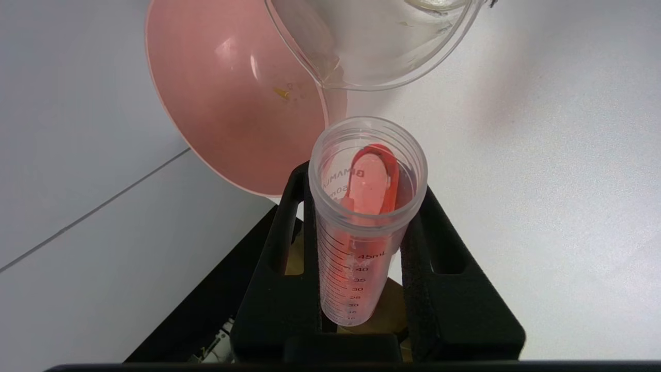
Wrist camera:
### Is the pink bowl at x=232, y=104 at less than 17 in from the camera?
Yes.

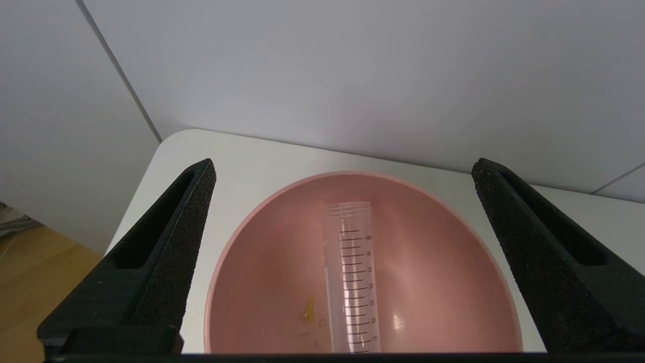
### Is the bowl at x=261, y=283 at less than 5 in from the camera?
No.

